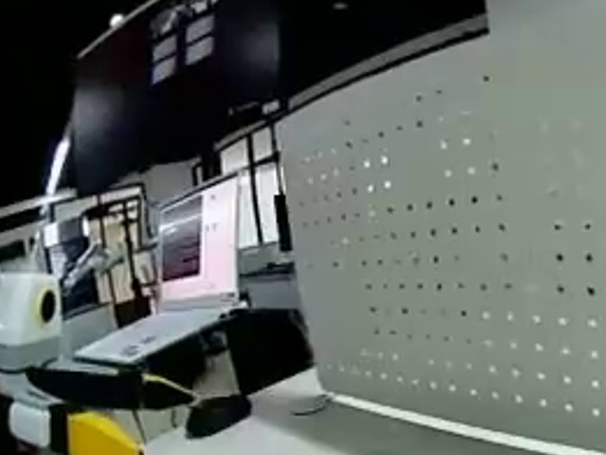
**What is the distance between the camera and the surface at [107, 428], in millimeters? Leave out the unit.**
256

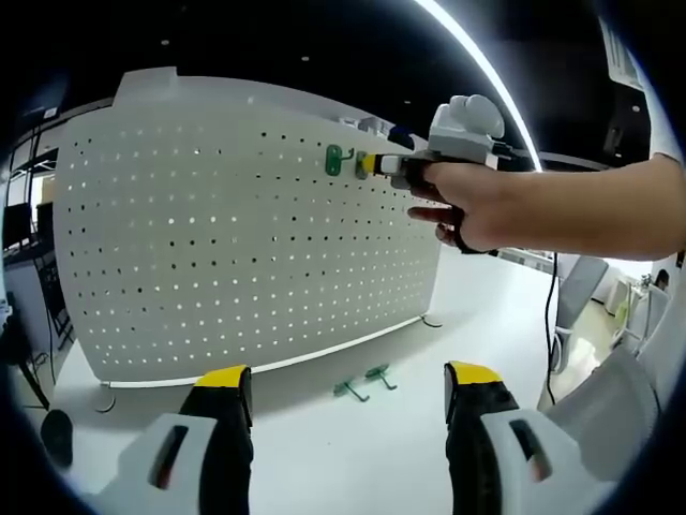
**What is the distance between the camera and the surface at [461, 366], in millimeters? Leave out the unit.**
93

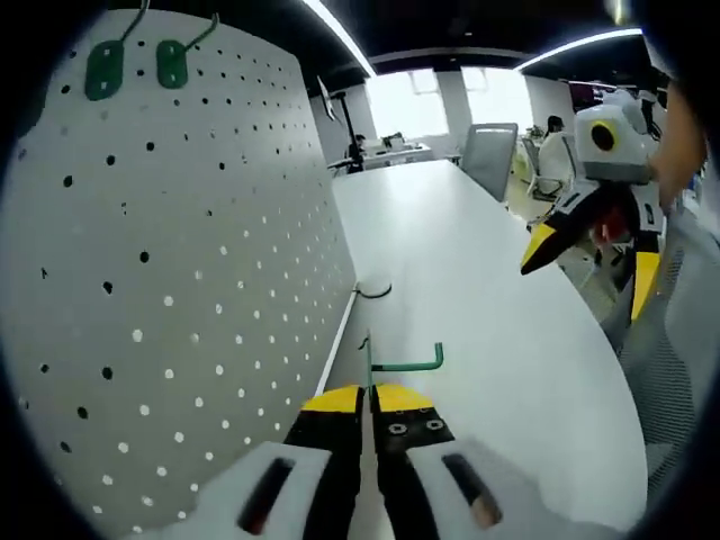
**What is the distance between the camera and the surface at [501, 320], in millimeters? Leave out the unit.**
259

